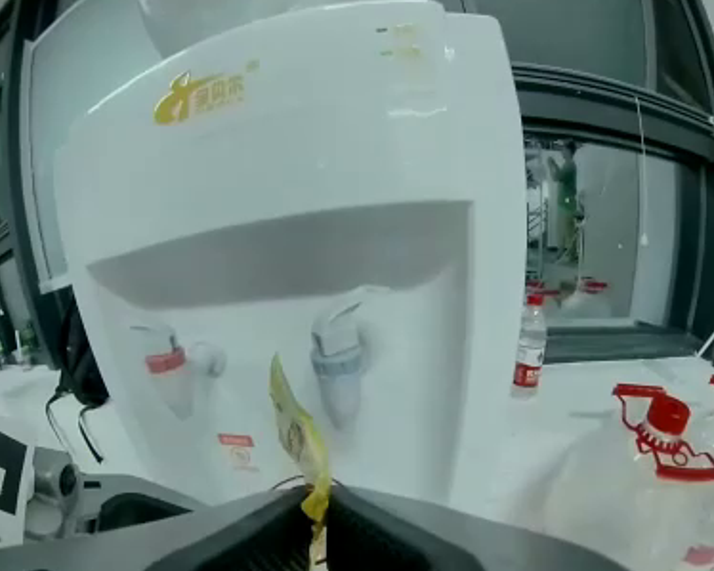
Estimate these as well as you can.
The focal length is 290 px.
**Question:** The surface at (146, 317): less than 10 inches from camera?
**Answer:** yep

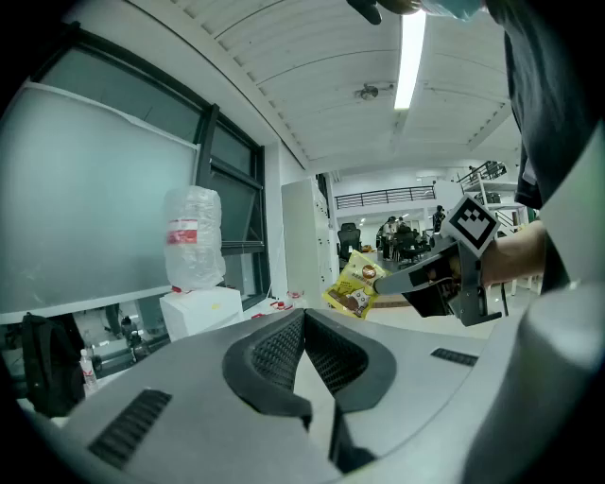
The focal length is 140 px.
**Question:** The surface at (338, 137): less than 200 inches from camera?
**Answer:** yep

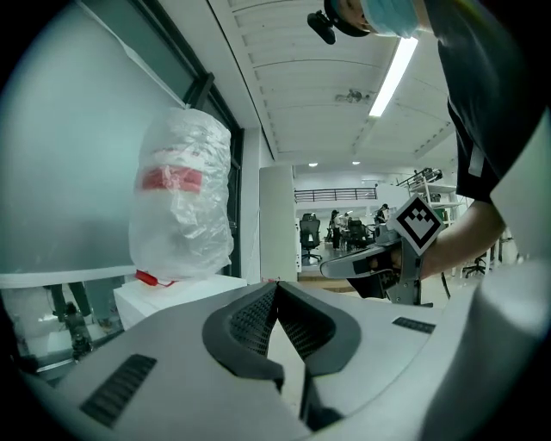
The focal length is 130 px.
**Question:** The surface at (262, 208): less than 50 inches from camera?
**Answer:** nope

